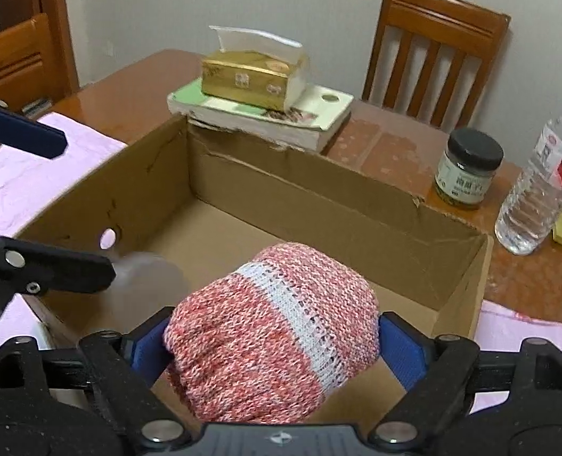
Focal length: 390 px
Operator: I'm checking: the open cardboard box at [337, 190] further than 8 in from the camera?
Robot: Yes.
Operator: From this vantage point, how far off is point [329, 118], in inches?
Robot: I'd say 20.7 in.
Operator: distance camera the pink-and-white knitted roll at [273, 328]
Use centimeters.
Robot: The pink-and-white knitted roll at [273, 328] sits about 12.3 cm away.
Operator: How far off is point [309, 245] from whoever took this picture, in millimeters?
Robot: Depth: 378 mm.
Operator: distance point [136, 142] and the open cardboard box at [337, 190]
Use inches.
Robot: roughly 6.8 in
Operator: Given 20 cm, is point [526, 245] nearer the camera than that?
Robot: No.
